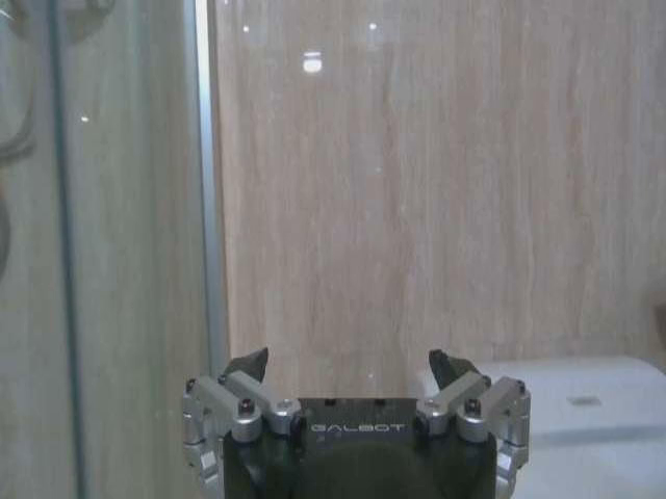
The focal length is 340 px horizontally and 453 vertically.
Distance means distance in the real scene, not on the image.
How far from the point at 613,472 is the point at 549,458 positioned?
2.64 inches

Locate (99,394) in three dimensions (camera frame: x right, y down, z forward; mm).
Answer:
(-496, 217, 699)

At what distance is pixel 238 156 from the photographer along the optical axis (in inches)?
29.04

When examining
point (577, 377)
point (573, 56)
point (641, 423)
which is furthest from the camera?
point (573, 56)

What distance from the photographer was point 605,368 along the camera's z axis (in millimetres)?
569

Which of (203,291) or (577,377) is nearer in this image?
(577,377)

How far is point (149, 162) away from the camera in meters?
0.685

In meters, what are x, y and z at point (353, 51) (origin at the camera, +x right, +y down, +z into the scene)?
(0.036, -0.340, 0.745)

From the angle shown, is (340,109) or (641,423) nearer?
(641,423)

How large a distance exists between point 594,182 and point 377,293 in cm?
51.1

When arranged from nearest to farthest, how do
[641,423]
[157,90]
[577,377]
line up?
[641,423], [577,377], [157,90]

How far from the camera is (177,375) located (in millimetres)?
693

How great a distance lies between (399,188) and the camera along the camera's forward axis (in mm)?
725

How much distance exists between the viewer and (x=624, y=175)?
73.3 centimetres

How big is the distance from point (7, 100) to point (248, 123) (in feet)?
1.575

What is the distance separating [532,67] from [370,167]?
398 mm

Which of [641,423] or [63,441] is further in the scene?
[63,441]

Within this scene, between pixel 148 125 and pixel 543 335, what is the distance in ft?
2.957

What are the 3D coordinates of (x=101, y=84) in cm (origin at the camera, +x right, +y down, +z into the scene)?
(-48.2, -26.3, 68.4)

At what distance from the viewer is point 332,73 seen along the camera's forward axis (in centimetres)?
74.3

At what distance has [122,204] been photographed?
0.689m

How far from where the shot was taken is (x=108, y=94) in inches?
26.95

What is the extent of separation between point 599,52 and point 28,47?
1.211m
